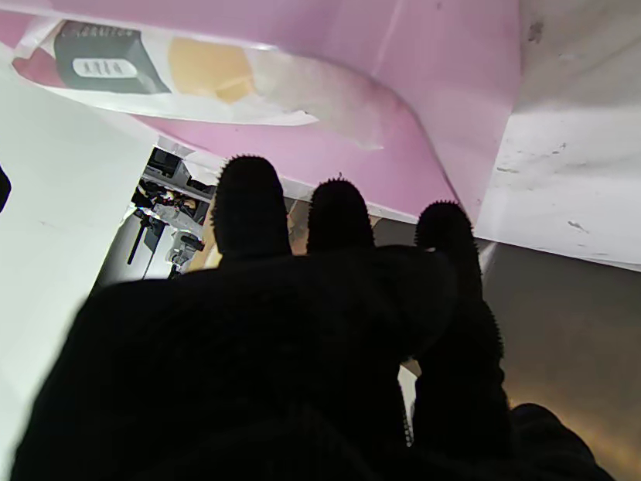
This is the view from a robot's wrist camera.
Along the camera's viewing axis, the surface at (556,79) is 14 cm out.
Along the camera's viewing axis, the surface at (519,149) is 21 cm out.
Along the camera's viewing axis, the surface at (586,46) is 12 cm out.
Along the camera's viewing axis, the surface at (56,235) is 114 cm out.
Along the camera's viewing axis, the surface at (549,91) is 15 cm out.
